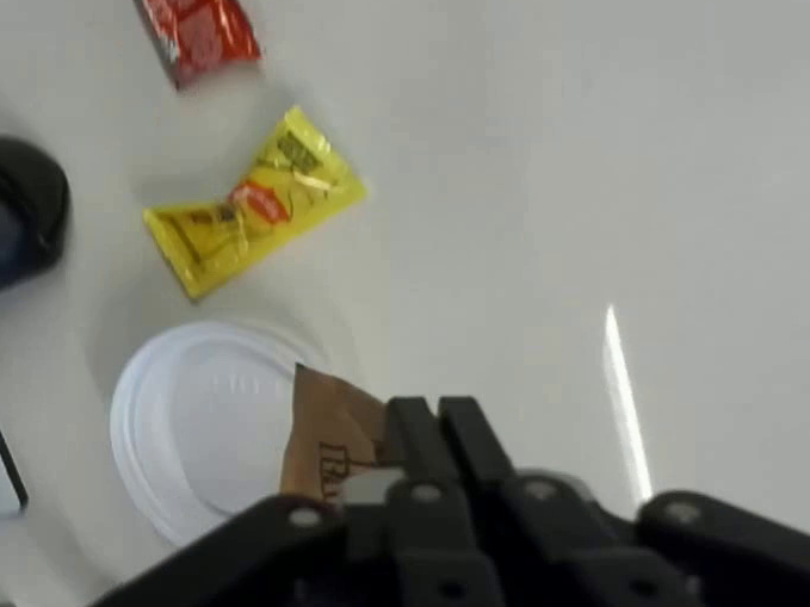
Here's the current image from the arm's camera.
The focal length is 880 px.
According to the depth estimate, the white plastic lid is 332 mm from the camera.
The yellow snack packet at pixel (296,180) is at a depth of 290 mm.
